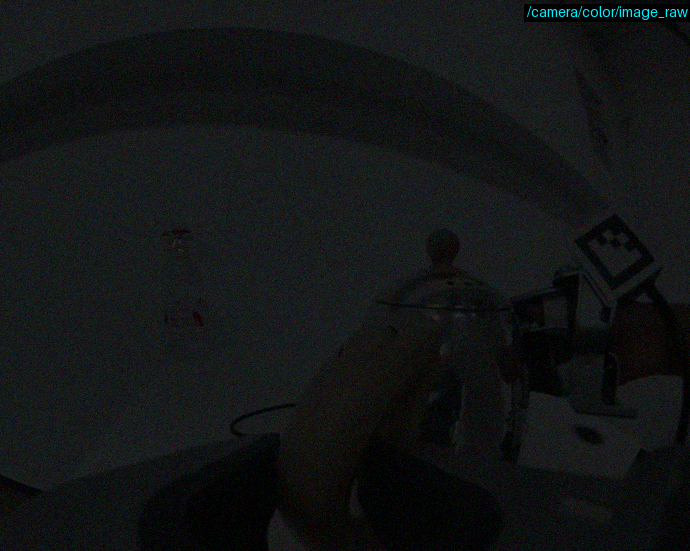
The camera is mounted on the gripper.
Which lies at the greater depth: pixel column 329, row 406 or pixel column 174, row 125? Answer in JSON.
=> {"value": "pixel column 174, row 125"}
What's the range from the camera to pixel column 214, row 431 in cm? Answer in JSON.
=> {"value_cm": 24.9}
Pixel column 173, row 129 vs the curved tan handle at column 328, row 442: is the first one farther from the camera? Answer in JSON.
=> {"value": true}
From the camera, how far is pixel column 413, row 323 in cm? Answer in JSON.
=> {"value_cm": 9.7}
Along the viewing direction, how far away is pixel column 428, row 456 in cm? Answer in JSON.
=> {"value_cm": 6.1}
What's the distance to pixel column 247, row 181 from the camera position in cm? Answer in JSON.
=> {"value_cm": 54.5}
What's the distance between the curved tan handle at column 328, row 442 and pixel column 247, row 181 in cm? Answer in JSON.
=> {"value_cm": 60.2}
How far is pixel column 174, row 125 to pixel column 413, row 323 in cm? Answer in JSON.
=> {"value_cm": 70.8}
